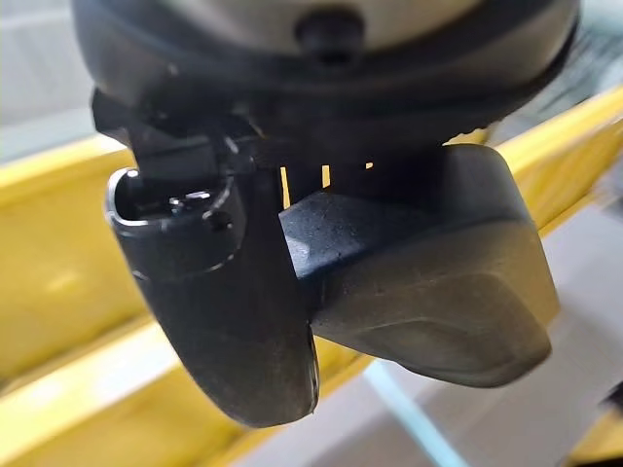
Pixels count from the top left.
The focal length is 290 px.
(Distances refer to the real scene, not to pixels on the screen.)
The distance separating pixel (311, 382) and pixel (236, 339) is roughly 3.1 cm.
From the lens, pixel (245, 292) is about 6.6 cm away.
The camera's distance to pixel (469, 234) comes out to 7.4 cm.
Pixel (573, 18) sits 5.0 cm from the camera.
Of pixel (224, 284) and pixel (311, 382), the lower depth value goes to pixel (224, 284).
